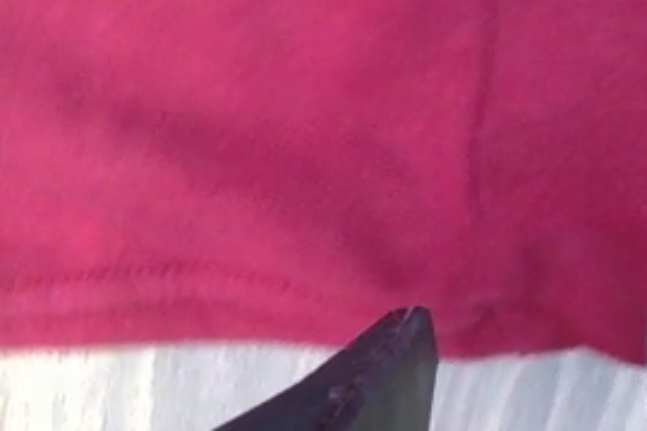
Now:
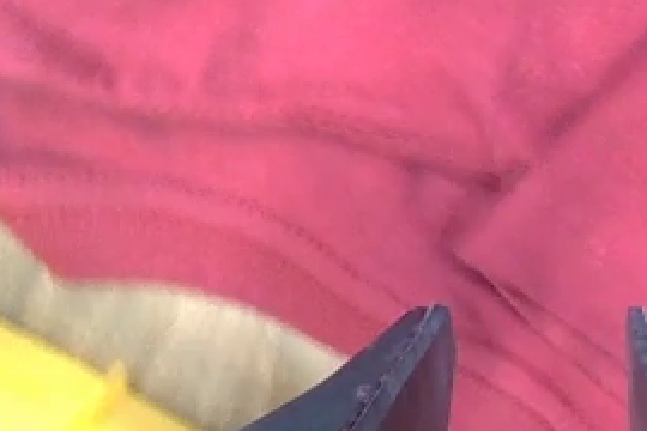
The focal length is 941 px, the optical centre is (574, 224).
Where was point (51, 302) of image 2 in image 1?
out of view
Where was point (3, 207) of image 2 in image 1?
out of view
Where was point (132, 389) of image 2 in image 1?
out of view
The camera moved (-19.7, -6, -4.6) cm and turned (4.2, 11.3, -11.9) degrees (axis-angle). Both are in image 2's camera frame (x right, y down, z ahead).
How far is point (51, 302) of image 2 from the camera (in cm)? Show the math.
Match in image 1: out of view, so can't triangulate
Depth by eye ≈ 20.9 cm
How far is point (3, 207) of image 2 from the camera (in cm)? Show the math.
Match in image 1: out of view, so can't triangulate
Depth by eye ≈ 19.8 cm
